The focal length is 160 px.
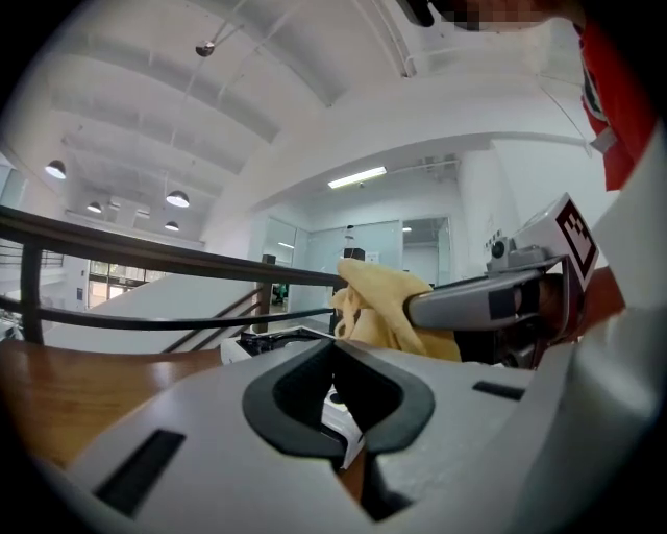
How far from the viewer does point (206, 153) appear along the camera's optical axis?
2.680m

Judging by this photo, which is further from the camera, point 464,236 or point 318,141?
point 464,236

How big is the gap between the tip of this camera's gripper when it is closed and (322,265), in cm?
397.5

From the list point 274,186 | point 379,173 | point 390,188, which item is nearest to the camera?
point 274,186

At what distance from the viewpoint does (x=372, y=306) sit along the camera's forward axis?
0.107 meters

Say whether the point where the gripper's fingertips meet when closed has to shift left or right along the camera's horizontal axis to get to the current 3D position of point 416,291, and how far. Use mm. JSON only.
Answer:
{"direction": "right", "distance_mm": 55}

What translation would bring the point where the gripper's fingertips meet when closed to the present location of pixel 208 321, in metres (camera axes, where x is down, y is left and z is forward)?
(0.143, 0.425, 0.332)

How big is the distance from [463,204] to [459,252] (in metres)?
0.961

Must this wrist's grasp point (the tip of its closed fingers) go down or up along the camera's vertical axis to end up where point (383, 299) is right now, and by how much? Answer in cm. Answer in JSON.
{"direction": "up", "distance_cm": 2.9}

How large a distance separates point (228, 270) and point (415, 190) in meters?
3.731

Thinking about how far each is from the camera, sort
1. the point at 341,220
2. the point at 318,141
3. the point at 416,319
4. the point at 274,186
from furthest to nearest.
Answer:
the point at 341,220, the point at 274,186, the point at 318,141, the point at 416,319

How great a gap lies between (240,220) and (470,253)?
15.615ft

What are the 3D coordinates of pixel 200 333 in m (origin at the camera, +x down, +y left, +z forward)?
(0.852, 1.609, 1.524)

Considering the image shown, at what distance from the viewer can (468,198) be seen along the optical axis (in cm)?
211.4

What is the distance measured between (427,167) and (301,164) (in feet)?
8.670

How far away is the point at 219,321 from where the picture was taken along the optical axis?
47.4cm

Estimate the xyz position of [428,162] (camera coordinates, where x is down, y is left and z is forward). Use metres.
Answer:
(-1.968, -1.879, 2.435)

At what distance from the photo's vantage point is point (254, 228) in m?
3.174

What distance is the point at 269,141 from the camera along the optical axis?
2654 millimetres

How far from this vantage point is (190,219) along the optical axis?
4.539 m

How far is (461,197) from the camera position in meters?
2.508

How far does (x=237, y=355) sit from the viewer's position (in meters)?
0.255

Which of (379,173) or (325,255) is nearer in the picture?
(379,173)

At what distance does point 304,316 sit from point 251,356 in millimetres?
614

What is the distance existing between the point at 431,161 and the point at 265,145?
3.465 metres

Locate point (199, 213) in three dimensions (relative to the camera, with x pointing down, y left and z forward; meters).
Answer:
(-1.956, 5.036, 4.849)

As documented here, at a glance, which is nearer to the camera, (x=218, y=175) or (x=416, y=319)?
(x=416, y=319)
